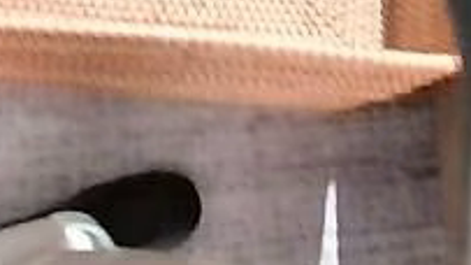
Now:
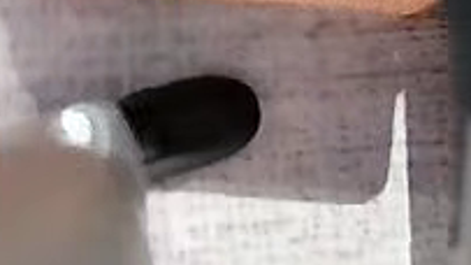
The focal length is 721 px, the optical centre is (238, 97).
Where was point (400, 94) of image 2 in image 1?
[331, 185]
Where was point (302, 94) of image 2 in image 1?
[241, 186]
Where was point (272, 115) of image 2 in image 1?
[212, 207]
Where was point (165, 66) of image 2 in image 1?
[113, 163]
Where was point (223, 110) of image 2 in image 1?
[166, 205]
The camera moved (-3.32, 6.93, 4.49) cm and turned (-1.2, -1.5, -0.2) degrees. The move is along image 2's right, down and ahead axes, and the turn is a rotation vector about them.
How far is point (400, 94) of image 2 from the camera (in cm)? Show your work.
In image 1: (331, 185)
Lens distortion: small
With the camera's turn undone = (331, 185) rotated by (1.2, 1.5, 0.2) degrees = (350, 170)
Parallax in y = 170 − 94 = 76 px
Pixels from centre = 170 − 97 = 73 px
Depth = (focal length × move down − pixels from centre × move ahead) / parallax = (721 × 6.93 − 73 × 4.49) / 76 = (4996.53 − 327.77) / 76 = 4668.76 / 76 = 61.4 cm
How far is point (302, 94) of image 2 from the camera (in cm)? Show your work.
In image 1: (241, 186)
Lens distortion: small
With the camera's turn undone = (241, 186) rotated by (1.2, 1.5, 0.2) degrees = (260, 171)
Parallax in y = 171 − 94 = 77 px
Pixels from centre = 171 − 97 = 74 px
Depth = (focal length × move down − pixels from centre × move ahead) / parallax = (721 × 6.93 − 74 × 4.49) / 77 = (4996.53 − 332.26) / 77 = 4664.27 / 77 = 60.6 cm
